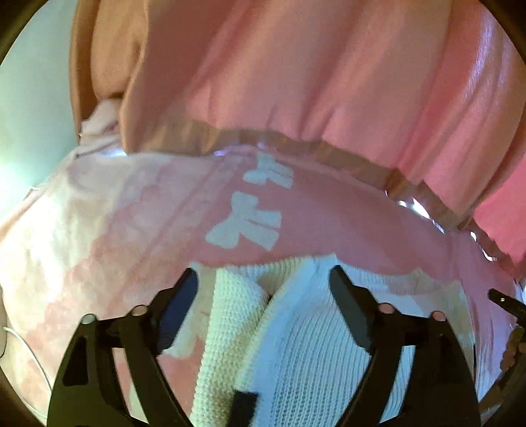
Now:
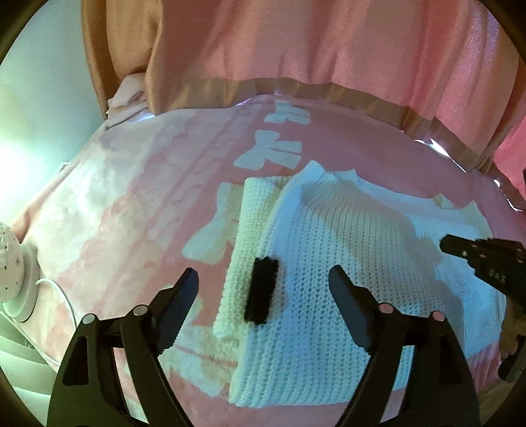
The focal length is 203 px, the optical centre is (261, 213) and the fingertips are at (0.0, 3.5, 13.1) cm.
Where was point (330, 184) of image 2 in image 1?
[314, 286]
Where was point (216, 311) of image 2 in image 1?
[189, 409]
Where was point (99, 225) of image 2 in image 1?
[62, 288]
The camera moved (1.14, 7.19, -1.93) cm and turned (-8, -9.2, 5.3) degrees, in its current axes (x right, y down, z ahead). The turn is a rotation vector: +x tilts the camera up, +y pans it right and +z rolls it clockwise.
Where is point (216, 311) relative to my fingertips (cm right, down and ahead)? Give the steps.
Same point in image 1: (189, 409)
Lens distortion: too large to triangulate
Estimated depth ≈ 16.7 cm
Right of the camera ≈ -4.2 cm
Down from the camera ≈ 8.9 cm
Offset = (right, down, depth) - fingertips = (-4.2, 8.9, 16.7) - (0.0, 3.5, 13.1) = (-4.2, 5.4, 3.6) cm
Between the fingers? no
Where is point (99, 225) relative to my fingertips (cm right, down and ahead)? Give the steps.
Same point in image 1: (62, 288)
Lens distortion: too large to triangulate
Estimated depth ≈ 20.6 cm
Right of the camera ≈ -21.7 cm
Down from the camera ≈ 1.6 cm
Offset = (right, down, depth) - fingertips = (-21.7, 1.6, 20.6) - (0.0, 3.5, 13.1) = (-21.7, -1.9, 7.5) cm
Between the fingers? no
